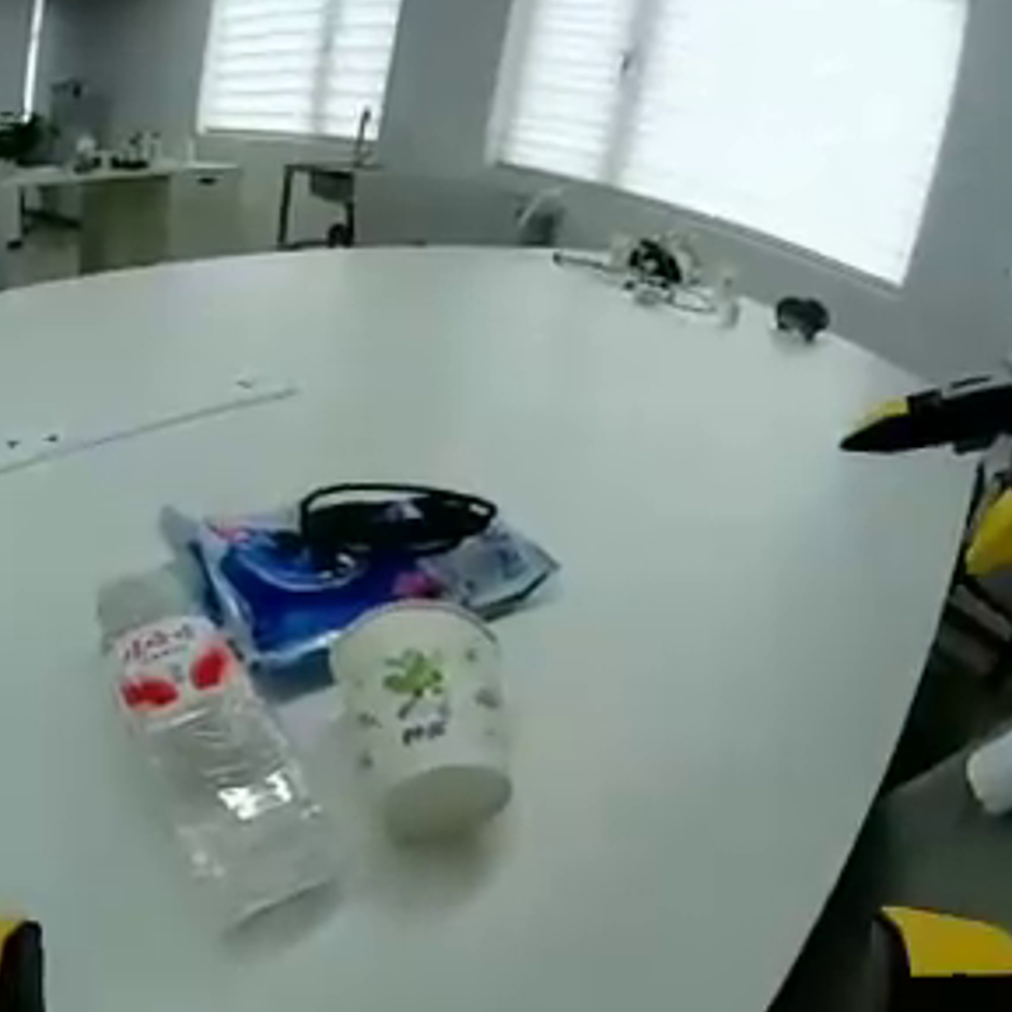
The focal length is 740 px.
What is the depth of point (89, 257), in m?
3.592
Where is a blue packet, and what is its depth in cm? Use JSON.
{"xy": [281, 604], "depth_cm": 36.2}
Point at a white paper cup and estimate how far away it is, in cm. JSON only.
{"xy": [414, 663], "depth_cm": 29.3}
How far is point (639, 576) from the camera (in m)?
0.493
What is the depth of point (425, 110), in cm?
275.0
